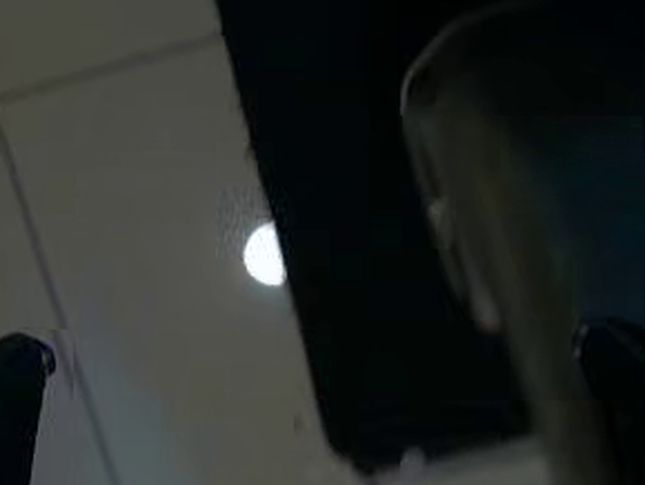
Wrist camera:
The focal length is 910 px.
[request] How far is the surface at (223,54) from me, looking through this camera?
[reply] About 63.7 cm from the camera.
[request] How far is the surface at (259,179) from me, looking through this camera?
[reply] About 66.3 cm from the camera.
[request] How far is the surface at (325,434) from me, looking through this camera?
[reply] About 71.8 cm from the camera.
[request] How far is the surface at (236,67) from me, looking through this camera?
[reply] About 63.3 cm from the camera.
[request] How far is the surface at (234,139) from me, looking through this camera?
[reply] About 65.9 cm from the camera.
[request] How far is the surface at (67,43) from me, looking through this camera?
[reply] About 64.4 cm from the camera.
